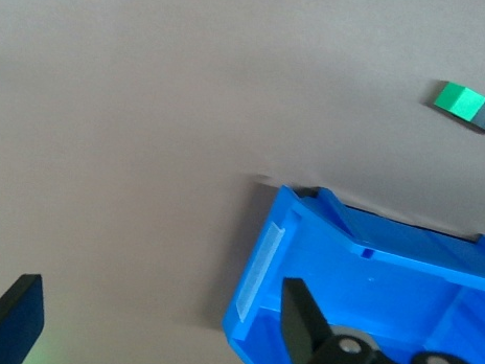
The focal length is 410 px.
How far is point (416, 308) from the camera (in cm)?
64.6
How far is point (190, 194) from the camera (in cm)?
58.1
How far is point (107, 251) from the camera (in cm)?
61.0
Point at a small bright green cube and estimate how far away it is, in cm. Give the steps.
Position in the image: (460, 100)
Edges: (453, 114), (467, 88)
Apparent size = √((467 − 453)² + (114 − 88)²) = 30 px
Actual size ≈ 3.5 cm
Distance from the camera = focal length × actual size ÷ apparent size = 410 × 3.5 ÷ 30 = 47.8 cm
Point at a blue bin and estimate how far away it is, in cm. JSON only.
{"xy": [420, 289], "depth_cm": 63.4}
